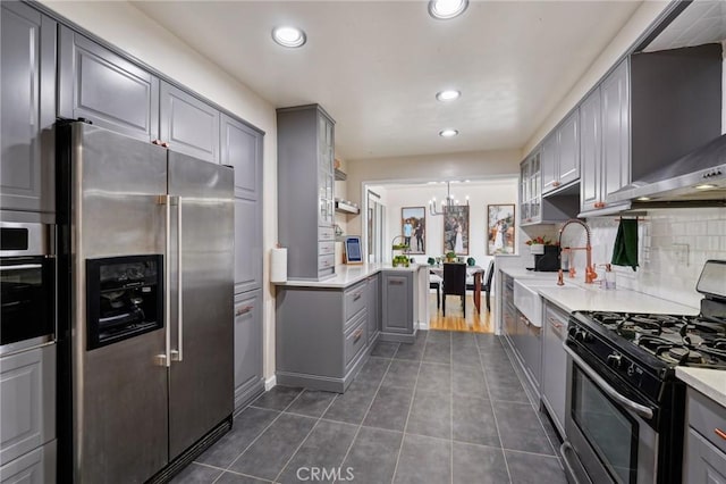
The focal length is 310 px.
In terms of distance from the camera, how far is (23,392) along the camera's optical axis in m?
1.16

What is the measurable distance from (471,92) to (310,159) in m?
1.47

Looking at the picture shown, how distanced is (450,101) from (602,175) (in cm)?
132

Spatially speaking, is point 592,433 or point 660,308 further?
point 660,308

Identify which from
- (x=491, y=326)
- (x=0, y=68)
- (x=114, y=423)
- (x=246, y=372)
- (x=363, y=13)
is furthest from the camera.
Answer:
(x=491, y=326)

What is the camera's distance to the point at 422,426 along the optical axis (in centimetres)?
216

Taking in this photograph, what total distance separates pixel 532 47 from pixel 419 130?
1569mm

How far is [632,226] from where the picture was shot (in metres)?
2.19

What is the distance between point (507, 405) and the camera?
2451 millimetres

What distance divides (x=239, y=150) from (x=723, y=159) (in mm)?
2599

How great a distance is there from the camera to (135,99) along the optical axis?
1601mm

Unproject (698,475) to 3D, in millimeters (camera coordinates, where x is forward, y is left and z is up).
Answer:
(916, -984, -685)

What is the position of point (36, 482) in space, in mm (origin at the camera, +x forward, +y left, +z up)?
(1197, 1252, -921)

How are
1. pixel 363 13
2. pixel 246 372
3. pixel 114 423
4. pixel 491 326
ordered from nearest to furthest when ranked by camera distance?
1. pixel 114 423
2. pixel 363 13
3. pixel 246 372
4. pixel 491 326

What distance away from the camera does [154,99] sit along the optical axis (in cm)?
171

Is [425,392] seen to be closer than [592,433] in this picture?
No

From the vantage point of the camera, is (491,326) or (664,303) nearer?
(664,303)

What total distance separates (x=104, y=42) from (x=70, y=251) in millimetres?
988

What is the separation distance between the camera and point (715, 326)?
1399 mm

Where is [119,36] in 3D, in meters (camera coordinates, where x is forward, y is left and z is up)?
(1.53, 1.19, 1.01)

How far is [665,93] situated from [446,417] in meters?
2.40

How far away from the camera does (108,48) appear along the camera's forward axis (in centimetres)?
147

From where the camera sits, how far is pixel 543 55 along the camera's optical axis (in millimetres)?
2039
